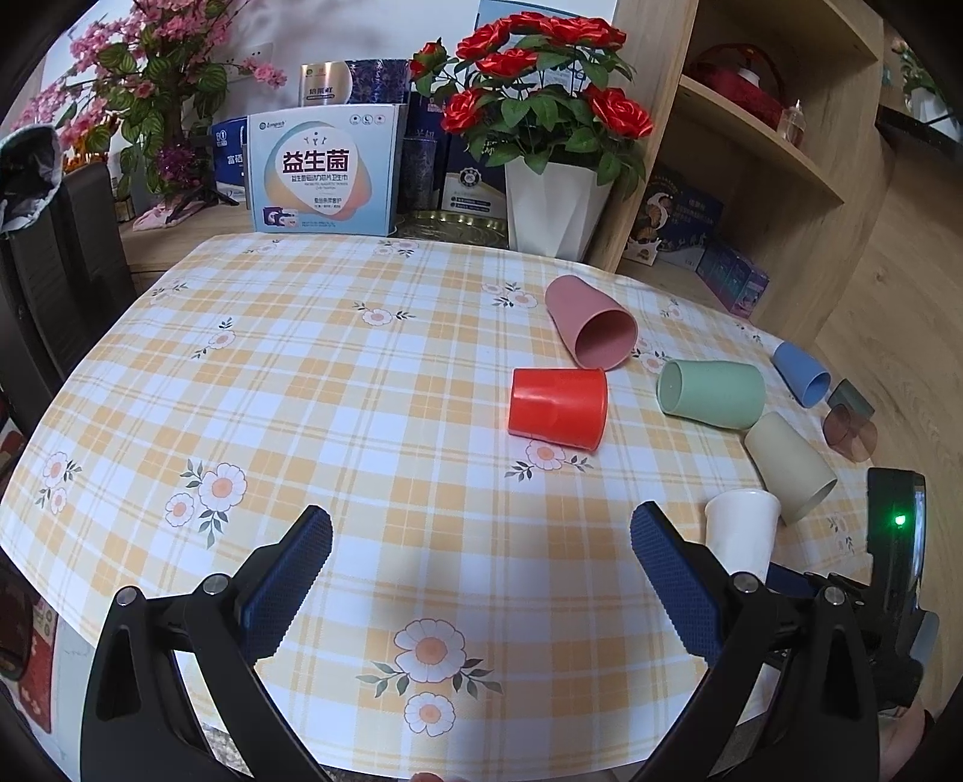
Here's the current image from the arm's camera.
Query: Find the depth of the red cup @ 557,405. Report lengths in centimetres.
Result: 25.2 centimetres
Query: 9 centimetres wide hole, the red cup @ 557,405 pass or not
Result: Yes
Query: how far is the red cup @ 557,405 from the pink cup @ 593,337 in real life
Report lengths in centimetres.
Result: 16.8 centimetres
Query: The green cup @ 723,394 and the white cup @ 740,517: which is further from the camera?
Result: The green cup
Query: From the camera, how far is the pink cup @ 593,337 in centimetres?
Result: 38.6 centimetres
